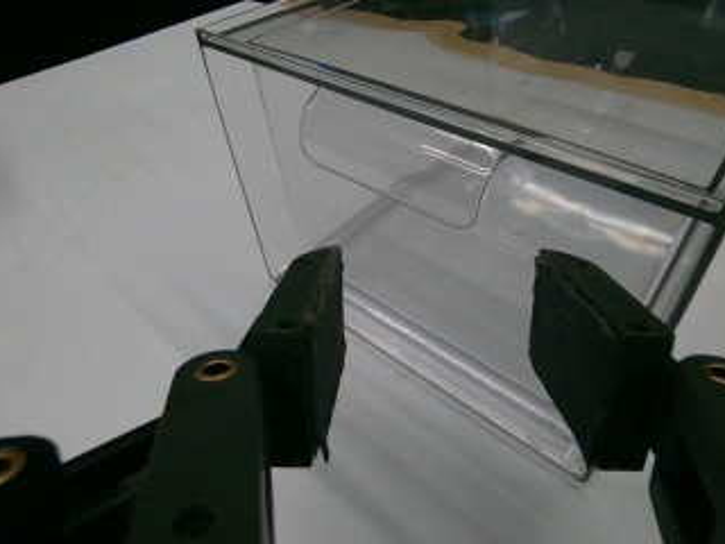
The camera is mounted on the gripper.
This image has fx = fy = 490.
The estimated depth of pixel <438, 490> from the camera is 16.0 cm.
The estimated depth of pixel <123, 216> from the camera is 28.6 cm.
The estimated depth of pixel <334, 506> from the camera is 16.1 cm.
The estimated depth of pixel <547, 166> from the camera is 9.9 cm.
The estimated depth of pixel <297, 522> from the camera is 15.8 cm.
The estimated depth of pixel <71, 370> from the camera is 21.1 cm.
